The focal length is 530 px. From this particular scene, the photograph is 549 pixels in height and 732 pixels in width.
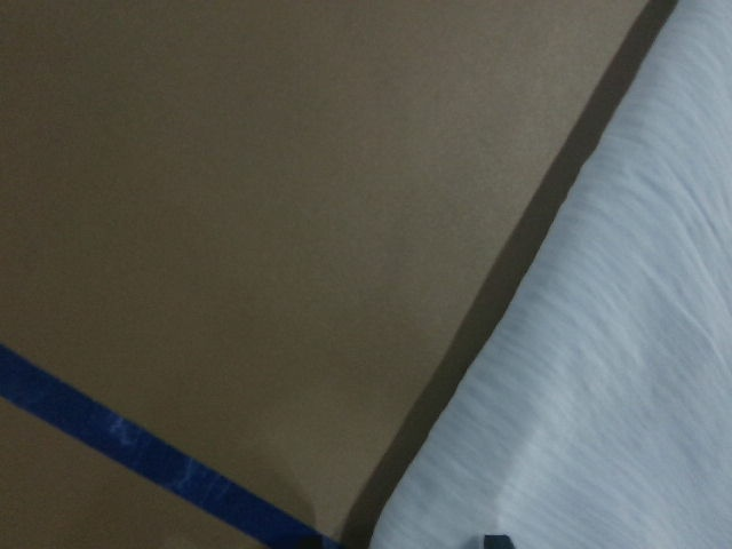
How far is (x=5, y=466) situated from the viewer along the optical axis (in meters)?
0.125

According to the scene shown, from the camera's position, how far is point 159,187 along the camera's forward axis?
136 millimetres

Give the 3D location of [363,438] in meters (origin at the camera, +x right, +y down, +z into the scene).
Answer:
(-0.001, 0.047, 0.156)

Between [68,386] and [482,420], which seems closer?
[68,386]

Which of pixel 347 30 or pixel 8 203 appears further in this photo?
pixel 347 30

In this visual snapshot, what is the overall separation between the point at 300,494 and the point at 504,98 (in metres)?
0.137

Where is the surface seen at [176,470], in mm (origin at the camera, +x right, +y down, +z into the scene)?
(-49, 50, 138)

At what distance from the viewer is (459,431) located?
157mm

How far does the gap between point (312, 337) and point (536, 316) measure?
7.0cm

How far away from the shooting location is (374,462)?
0.515ft

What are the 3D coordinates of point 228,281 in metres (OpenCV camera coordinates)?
(-0.037, 0.001, 0.142)

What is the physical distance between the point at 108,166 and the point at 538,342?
129mm

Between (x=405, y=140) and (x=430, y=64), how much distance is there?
0.025m

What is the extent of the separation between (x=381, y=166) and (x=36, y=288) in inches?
3.76

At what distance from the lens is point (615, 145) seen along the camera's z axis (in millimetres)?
176

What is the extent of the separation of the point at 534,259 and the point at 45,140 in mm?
142

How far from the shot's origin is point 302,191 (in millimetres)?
149

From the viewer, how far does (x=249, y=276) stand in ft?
0.474

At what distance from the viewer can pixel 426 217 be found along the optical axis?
16.3 cm

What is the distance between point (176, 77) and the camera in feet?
0.451
